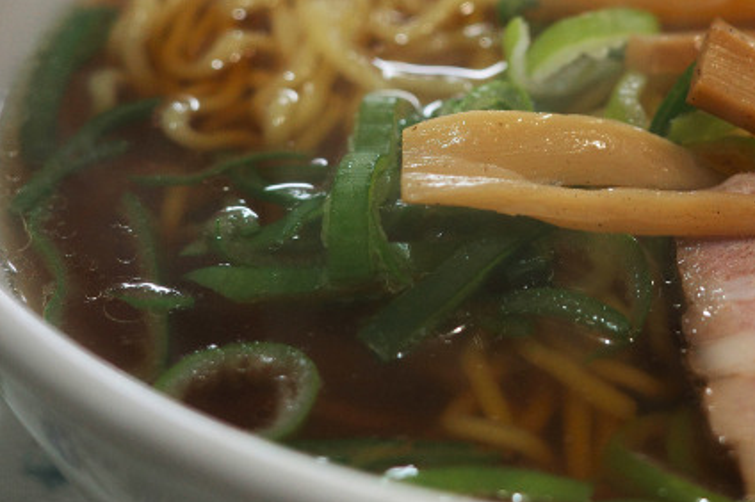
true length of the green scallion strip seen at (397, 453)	2.9cm
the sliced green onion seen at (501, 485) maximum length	2.8cm
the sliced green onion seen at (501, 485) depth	28.3cm
